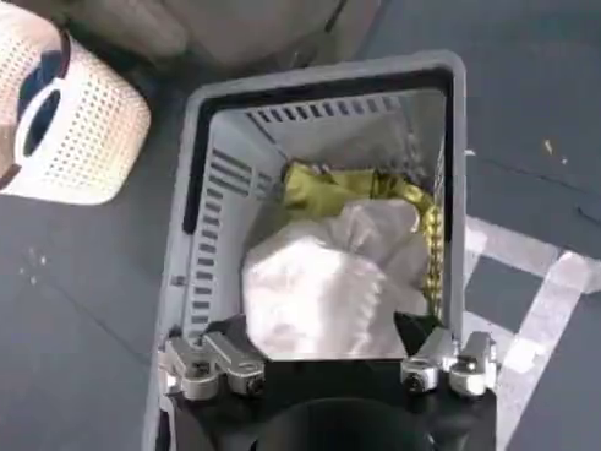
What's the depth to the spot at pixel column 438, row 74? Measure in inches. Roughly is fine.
14
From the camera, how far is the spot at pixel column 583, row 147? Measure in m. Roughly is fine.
0.49
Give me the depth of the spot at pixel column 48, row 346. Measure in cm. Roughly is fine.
74
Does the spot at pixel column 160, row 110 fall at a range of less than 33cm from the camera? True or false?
False.
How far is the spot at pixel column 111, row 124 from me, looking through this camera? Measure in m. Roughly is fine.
0.63
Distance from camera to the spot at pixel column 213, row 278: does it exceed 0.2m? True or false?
True.
